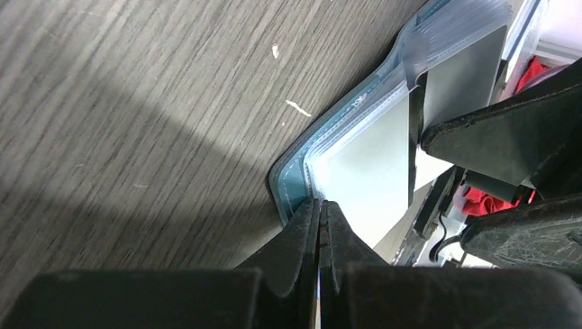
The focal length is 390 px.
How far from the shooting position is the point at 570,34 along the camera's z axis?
56.7 centimetres

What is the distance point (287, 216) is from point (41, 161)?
81mm

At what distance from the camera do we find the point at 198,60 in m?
0.083

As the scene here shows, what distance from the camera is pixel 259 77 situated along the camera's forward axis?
100 mm

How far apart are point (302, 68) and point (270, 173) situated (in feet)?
0.110

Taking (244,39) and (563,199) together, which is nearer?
(244,39)

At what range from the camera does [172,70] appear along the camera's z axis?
0.079 meters

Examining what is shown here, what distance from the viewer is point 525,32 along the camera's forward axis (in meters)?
0.430

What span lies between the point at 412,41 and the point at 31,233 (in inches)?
5.57

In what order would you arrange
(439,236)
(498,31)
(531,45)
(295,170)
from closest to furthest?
(295,170)
(498,31)
(439,236)
(531,45)

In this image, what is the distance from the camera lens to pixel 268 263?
8.3cm

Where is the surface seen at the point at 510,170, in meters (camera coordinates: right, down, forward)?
(0.115, 0.003, 0.195)

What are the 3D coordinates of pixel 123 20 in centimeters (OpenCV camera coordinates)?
(-2.8, -2.4, 6.7)

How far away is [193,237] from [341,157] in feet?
0.202

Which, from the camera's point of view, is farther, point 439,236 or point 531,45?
point 531,45

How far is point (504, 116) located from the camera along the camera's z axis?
0.571 ft

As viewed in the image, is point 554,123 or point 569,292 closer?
point 569,292

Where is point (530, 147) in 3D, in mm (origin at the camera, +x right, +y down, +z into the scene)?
(120, -9, 186)

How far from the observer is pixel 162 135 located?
0.274 ft

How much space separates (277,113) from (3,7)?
0.224ft

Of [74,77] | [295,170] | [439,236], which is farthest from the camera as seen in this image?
[439,236]

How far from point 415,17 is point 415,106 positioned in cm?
3.8

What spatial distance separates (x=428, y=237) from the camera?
1.295 feet
